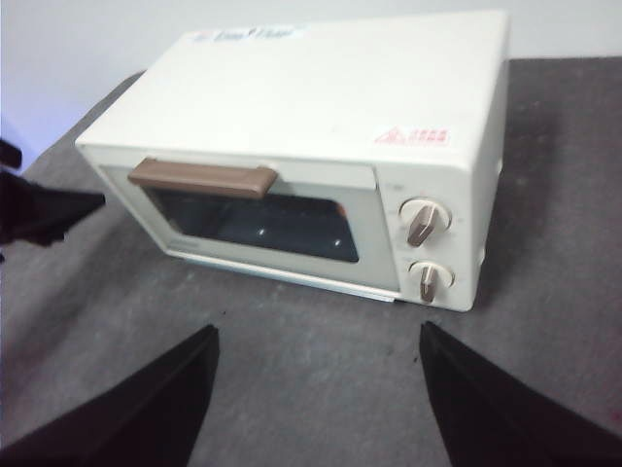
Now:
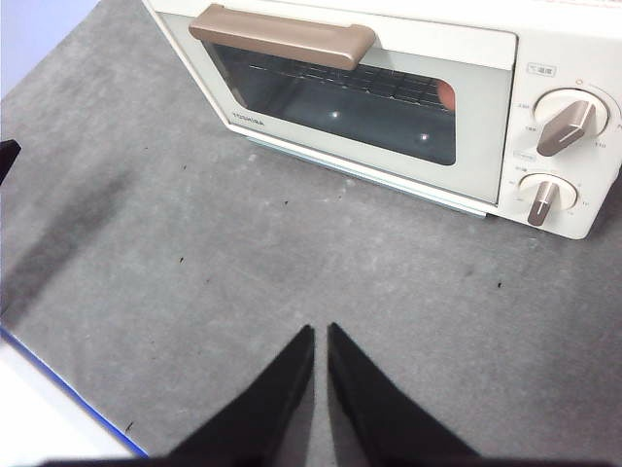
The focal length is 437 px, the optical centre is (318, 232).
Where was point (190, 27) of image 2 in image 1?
[129, 176]
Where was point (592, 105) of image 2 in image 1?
[435, 208]
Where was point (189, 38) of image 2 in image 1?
[128, 184]
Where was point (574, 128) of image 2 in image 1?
[425, 226]
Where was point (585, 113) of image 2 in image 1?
[431, 214]
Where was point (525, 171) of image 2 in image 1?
[410, 261]
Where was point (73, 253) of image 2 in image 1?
[14, 391]
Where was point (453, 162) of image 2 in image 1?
[357, 260]
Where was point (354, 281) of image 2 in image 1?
[292, 376]
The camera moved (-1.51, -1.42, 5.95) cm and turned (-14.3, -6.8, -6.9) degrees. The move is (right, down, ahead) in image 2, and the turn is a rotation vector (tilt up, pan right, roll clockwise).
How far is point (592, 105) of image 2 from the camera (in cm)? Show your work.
In image 1: (435, 208)
Lens distortion: small
Without the rotation = (435, 208) rotated by (14.3, 6.8, 6.9) degrees = (509, 111)
Shift in x = 509 − 592 = -83 px
Pixels from centre = 509 − 318 = 191 px
Depth = (focal length × move right − pixels from centre × move ahead) ÷ shift = (437 × (-1.51) − 191 × 5.95) ÷ (-83) = (-659.87 − 1136.45) ÷ (-83) = -1796.32 ÷ (-83) = 21.6 cm
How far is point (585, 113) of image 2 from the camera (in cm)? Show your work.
In image 1: (431, 214)
Lens distortion: small
Without the rotation = (431, 214) rotated by (14.3, 6.8, 6.9) degrees = (503, 117)
Shift in x = 503 − 585 = -82 px
Pixels from centre = 503 − 318 = 185 px
Depth = (focal length × move right − pixels from centre × move ahead) ÷ shift = (437 × (-1.51) − 185 × 5.95) ÷ (-82) = (-659.87 − 1100.75) ÷ (-82) = -1760.62 ÷ (-82) = 21.5 cm
